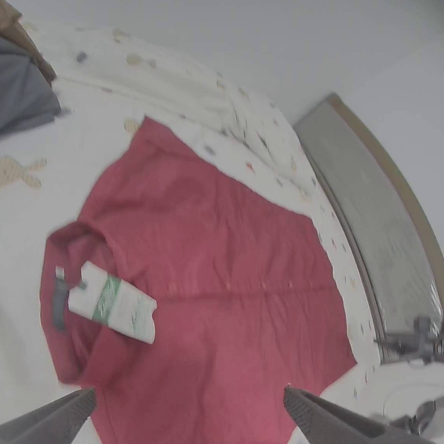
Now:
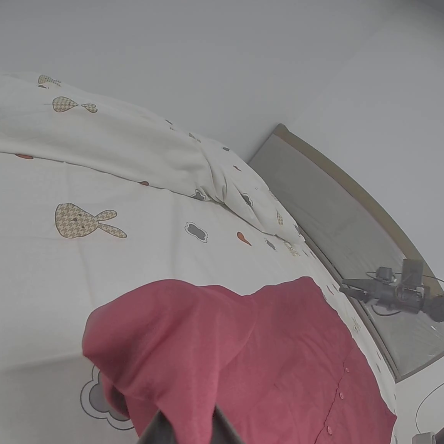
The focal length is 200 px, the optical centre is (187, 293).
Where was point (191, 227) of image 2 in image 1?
[206, 146]
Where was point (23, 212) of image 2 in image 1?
[107, 118]
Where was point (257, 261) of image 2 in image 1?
[254, 182]
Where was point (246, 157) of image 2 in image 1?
[296, 116]
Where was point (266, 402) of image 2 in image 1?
[211, 229]
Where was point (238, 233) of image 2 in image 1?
[247, 163]
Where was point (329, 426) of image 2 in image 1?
[263, 284]
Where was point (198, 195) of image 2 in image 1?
[223, 131]
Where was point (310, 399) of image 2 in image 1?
[252, 257]
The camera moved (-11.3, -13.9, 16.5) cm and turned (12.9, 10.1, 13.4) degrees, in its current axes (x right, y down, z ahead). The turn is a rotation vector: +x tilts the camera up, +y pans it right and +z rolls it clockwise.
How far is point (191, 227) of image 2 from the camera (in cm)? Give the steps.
Match in image 1: (206, 146)
Lens distortion: too large to triangulate
Estimated depth: about 32.3 cm
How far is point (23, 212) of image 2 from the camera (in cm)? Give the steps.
Match in image 1: (107, 118)
Lens distortion: too large to triangulate
Estimated depth: about 16.1 cm
